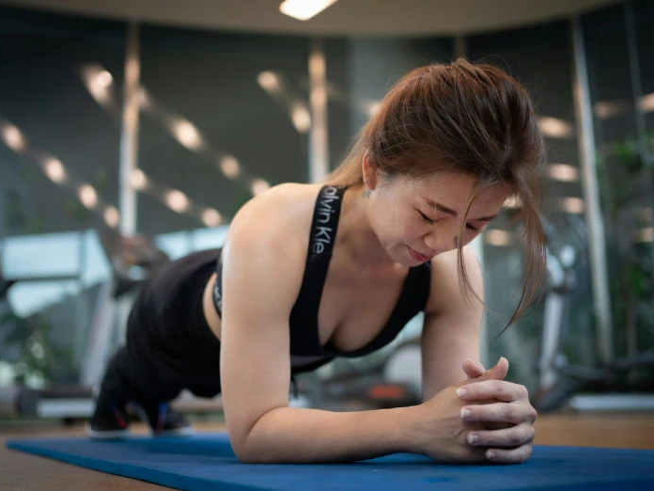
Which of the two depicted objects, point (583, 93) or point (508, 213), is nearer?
point (508, 213)

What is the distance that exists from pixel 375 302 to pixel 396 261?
11 centimetres

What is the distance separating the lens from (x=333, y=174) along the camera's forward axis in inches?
55.5

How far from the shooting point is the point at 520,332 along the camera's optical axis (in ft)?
17.9

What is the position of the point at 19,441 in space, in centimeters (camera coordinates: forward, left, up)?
(200, 92, -58)

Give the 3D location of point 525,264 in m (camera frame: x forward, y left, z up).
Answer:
(1.08, -0.32, -0.03)

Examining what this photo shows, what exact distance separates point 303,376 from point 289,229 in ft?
14.9

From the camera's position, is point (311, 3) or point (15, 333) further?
point (15, 333)

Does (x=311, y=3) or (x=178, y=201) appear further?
(x=178, y=201)

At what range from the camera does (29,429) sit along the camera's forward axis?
3631 millimetres

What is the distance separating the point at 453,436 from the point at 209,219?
478cm

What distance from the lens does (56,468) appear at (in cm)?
133

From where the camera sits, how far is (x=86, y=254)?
5.28m

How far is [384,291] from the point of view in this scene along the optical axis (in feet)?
4.38

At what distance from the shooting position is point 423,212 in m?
1.04

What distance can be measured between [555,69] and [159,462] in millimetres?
5438

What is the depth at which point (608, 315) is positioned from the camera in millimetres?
5258

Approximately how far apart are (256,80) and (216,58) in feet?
1.33

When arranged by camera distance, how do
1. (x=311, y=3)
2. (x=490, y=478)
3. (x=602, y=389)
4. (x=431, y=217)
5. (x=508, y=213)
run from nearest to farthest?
(x=490, y=478) → (x=431, y=217) → (x=508, y=213) → (x=311, y=3) → (x=602, y=389)

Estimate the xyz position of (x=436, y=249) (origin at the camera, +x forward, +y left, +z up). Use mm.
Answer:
(1070, -173, -7)

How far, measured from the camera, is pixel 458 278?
133 centimetres

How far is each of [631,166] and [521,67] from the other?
130 cm

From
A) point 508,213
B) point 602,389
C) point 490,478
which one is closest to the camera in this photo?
point 490,478
